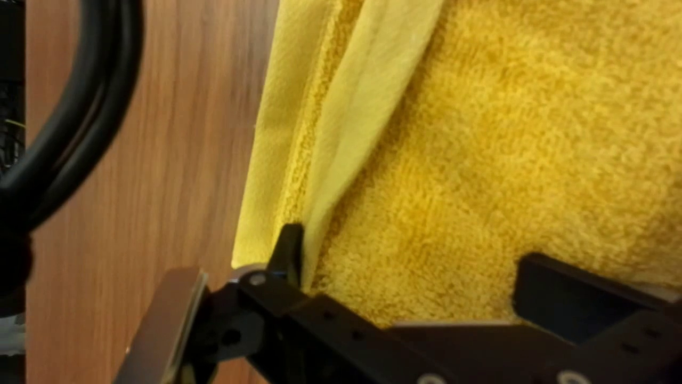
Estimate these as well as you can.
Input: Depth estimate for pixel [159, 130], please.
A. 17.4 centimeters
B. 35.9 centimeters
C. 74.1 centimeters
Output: A
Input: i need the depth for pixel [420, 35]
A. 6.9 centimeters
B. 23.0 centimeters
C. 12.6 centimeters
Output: C
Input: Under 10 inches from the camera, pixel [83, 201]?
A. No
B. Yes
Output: B
